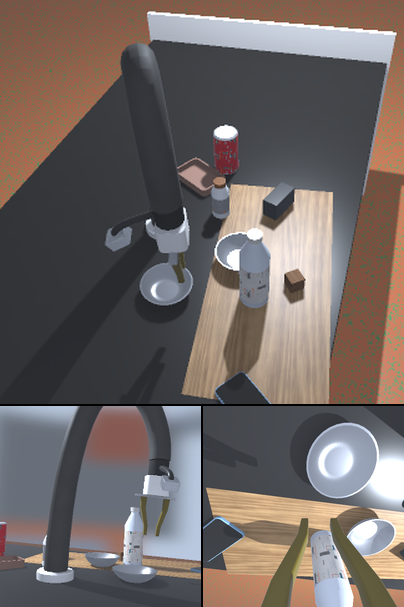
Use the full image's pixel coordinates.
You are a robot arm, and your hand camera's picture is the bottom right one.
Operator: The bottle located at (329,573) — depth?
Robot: 8.4 inches
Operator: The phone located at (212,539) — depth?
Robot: 11.9 inches
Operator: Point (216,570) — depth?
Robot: 54.2 inches
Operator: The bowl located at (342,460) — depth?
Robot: 8.6 inches
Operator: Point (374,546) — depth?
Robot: 12.2 inches
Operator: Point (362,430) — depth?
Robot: 6.9 inches
